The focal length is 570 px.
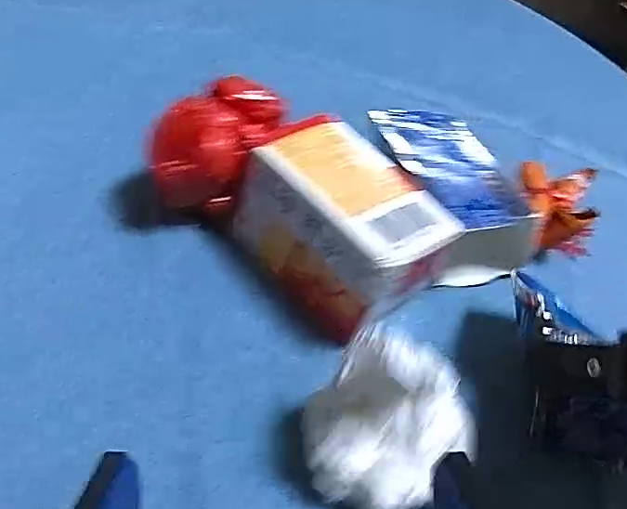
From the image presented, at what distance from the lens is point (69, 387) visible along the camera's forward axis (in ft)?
0.613

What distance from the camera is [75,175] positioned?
265 millimetres

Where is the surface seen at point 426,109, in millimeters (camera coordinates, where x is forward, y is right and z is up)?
(398, 82, 105)

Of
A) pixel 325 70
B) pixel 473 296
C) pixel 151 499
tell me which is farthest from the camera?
pixel 325 70

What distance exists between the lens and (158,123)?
23.3 centimetres

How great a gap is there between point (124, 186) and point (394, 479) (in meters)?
0.185

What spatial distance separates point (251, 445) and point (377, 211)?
0.318ft

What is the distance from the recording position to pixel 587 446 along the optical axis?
0.200m

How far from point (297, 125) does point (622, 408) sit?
0.571 feet

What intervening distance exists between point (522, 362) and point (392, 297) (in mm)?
79

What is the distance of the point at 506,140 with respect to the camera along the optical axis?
39.5 centimetres

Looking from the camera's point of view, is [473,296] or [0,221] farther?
[473,296]

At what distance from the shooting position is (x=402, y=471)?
0.556 feet

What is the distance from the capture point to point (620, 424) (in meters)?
0.191

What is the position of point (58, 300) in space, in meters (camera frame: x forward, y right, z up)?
(0.211, -0.101, -0.017)

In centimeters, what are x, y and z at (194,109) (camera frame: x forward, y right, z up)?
(23.3, -4.9, 6.2)

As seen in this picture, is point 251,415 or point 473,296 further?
point 473,296

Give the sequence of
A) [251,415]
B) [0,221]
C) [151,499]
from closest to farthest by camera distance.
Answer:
[151,499], [251,415], [0,221]

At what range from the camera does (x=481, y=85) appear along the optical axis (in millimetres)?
449

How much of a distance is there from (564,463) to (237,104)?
0.687 ft

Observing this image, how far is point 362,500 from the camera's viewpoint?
0.557 ft

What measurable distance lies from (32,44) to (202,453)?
1.045 ft

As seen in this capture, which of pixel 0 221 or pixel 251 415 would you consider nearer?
pixel 251 415
